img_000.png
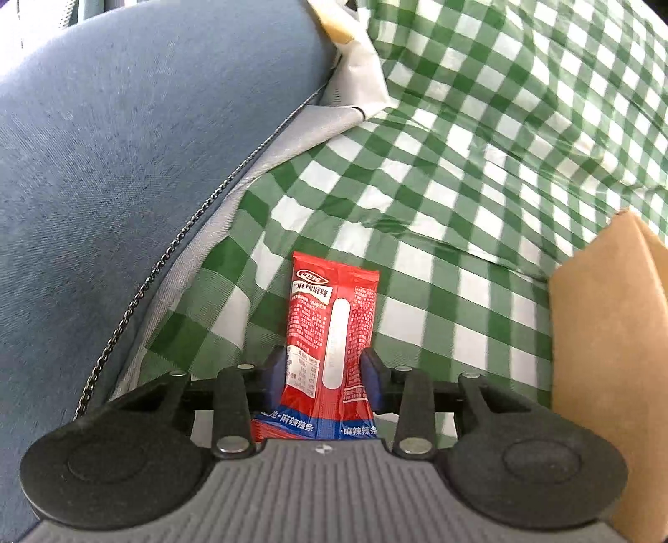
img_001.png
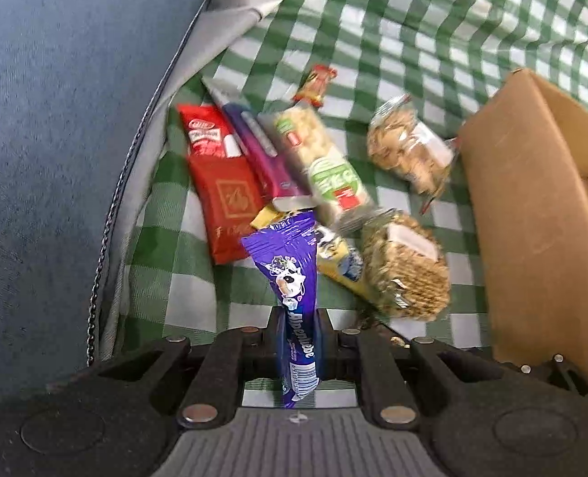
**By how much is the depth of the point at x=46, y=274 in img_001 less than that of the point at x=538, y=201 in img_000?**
22.7 cm

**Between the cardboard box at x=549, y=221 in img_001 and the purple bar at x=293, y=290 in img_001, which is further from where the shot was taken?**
the cardboard box

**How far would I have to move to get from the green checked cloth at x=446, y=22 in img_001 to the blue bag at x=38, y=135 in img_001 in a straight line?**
55.1 cm

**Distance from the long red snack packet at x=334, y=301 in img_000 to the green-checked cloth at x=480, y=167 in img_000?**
31.0 cm

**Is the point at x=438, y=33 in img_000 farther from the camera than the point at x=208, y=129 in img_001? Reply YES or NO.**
YES

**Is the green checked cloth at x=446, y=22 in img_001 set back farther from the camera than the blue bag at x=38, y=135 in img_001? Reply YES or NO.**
YES

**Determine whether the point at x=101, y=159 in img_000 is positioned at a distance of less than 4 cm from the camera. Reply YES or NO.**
NO

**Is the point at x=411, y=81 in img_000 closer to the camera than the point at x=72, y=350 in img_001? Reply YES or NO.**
NO

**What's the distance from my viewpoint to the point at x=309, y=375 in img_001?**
14.7 cm

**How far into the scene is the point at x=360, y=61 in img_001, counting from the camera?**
36.7 cm

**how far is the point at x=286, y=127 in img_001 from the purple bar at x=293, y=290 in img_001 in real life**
16.9 cm

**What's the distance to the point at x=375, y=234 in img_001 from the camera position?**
23.1 cm

